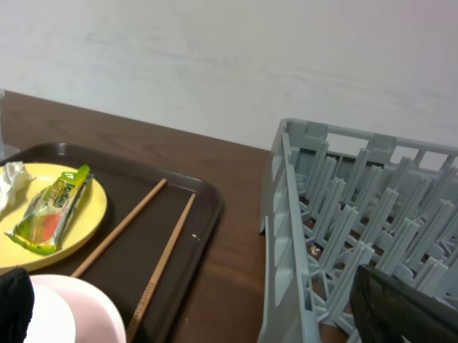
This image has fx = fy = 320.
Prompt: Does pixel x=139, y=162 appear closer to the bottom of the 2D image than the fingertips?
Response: no

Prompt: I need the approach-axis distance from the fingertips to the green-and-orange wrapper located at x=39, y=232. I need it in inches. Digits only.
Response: 8.1

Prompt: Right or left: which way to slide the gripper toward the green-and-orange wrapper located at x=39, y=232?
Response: left

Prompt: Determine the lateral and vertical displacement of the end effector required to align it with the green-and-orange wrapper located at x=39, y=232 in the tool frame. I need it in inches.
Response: left: 6.0, down: 4.7

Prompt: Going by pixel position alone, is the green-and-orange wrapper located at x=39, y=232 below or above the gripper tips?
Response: above

